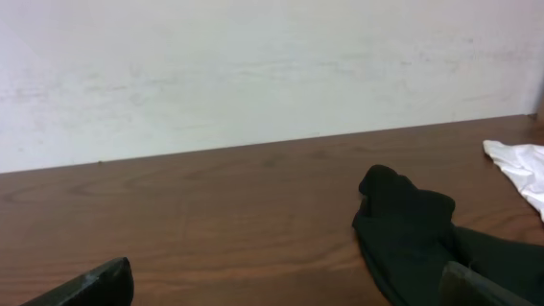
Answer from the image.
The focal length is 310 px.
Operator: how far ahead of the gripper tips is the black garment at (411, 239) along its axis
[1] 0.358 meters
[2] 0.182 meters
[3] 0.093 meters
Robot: [2] 0.182 meters
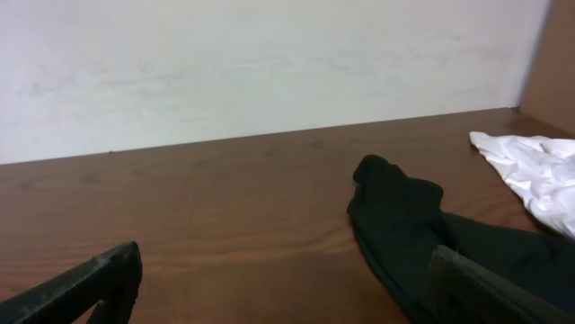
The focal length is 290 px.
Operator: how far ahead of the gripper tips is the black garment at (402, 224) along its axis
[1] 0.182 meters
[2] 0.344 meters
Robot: [1] 0.182 meters
